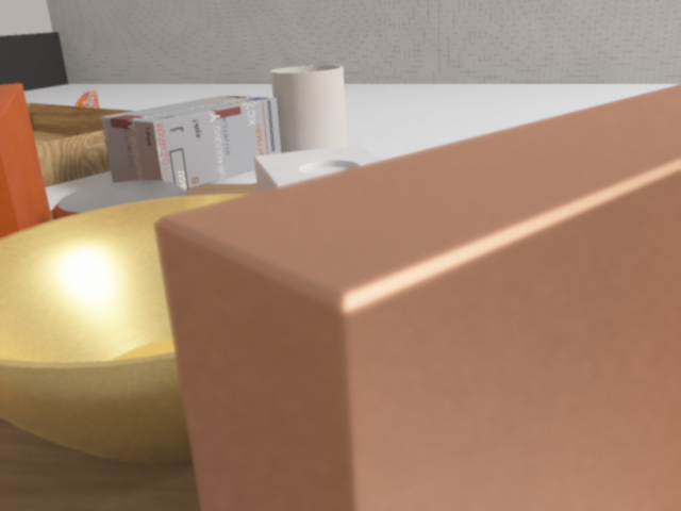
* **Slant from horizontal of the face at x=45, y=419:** 63°
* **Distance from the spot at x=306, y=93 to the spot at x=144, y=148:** 0.166m
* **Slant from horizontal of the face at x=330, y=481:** 90°
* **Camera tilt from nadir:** 69°
